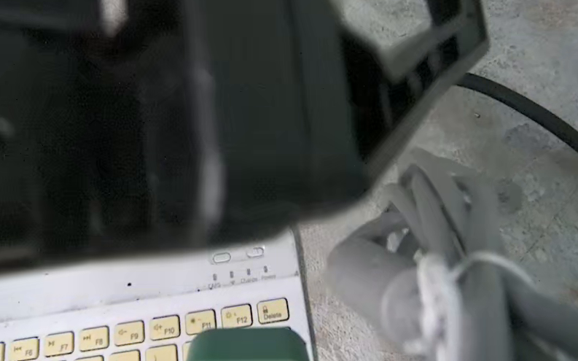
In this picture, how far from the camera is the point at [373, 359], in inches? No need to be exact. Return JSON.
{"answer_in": 9}
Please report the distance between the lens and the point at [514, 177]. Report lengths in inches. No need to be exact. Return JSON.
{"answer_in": 10}
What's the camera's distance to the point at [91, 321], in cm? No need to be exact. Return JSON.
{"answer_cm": 22}
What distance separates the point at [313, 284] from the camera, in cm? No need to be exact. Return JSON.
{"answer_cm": 23}
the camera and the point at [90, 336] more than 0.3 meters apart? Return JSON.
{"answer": false}
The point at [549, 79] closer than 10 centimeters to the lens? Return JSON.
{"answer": false}
